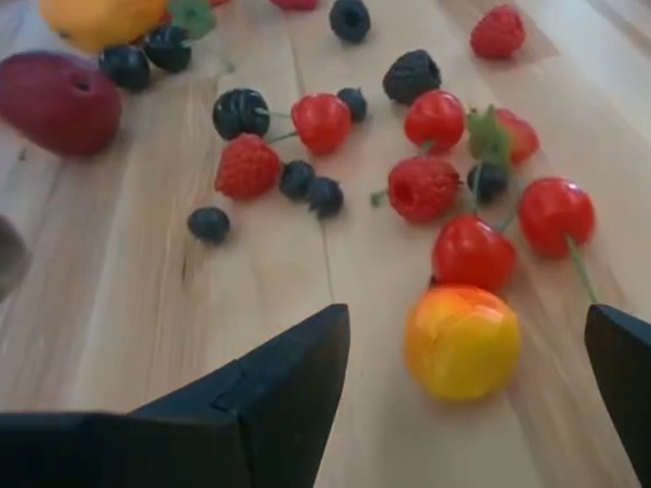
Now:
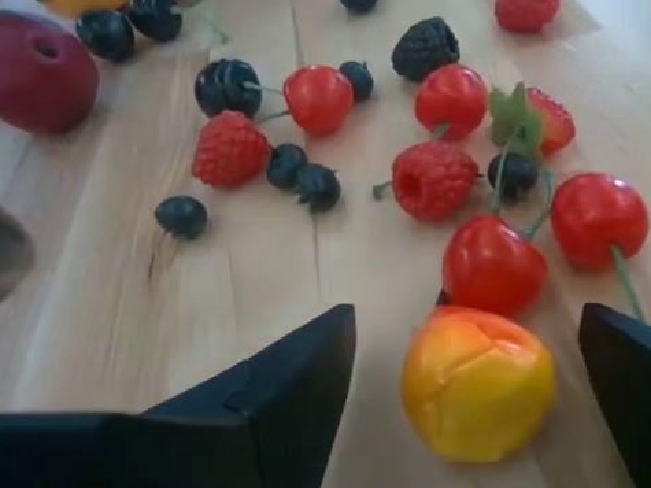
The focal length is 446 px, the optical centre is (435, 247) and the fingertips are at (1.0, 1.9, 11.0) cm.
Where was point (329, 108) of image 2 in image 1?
[331, 130]
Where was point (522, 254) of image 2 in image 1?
[495, 243]
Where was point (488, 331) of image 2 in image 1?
[468, 300]
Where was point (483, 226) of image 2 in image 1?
[463, 223]
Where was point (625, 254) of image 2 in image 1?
[577, 242]
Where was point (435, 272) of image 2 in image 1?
[425, 261]
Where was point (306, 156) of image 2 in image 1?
[313, 171]
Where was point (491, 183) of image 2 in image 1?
[470, 188]
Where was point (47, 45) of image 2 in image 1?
[81, 81]
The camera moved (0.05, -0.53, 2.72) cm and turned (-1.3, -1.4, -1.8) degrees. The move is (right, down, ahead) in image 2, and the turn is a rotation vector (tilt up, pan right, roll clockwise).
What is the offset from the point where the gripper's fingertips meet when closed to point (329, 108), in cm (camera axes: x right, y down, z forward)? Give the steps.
Match in image 1: (331, 130)
Lens distortion: small
Without the rotation = (331, 130) rotated by (1.3, 1.4, 1.8) degrees = (346, 117)
Shift in x = 346 − 329 = 17 px
Pixels from centre = 346 − 435 = -89 px
Depth = (focal length × move right − pixels from centre × move ahead) / shift = (446 × 0.05 − (-89) × 2.72) / 17 = (22.3 − (-242.08)) / 17 = 264.38 / 17 = 15.6 cm
Right of the camera = (x − centre x) × depth / focal length = (329 − 435) × 15.6 / 446 = -3.7 cm
Down from the camera = (y − centre y) × depth / focal length = (108 − 247) × 15.6 / 446 = -4.9 cm
Offset = (right, down, depth) − fingertips = (-3.7, -4.9, 15.6) − (1.0, 1.9, 11.0) = (-4.7, -6.8, 4.6) cm
Between the fingers? no
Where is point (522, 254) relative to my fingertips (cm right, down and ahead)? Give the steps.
Match in image 1: (495, 243)
Lens distortion: small
Without the rotation = (495, 243) rotated by (1.3, 1.4, 1.8) degrees = (506, 235)
Shift in y = 235 − 254 = -19 px
Pixels from centre = 235 − 247 = -12 px
Depth = (focal length × move down − pixels from centre × move ahead) / shift = (446 × (-0.53) − (-12) × 2.72) / (-19) = (-236.38 − (-32.64)) / (-19) = -203.74 / (-19) = 10.7 cm
Right of the camera = (x − centre x) × depth / focal length = (522 − 435) × 10.7 / 446 = 2.1 cm
Down from the camera = (y − centre y) × depth / focal length = (254 − 247) × 10.7 / 446 = 0.2 cm
Offset = (right, down, depth) − fingertips = (2.1, 0.2, 10.7) − (1.0, 1.9, 11.0) = (1.1, -1.7, -0.3) cm
Between the fingers? maybe
